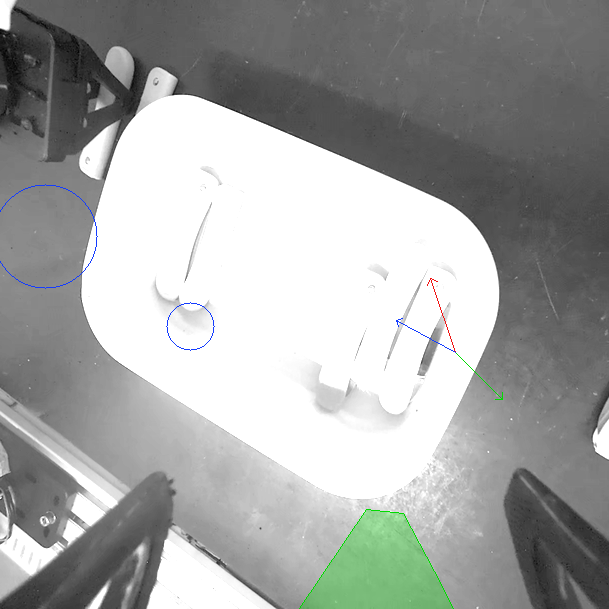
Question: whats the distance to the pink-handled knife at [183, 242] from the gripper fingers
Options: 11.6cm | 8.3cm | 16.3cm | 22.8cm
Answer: 22.8cm

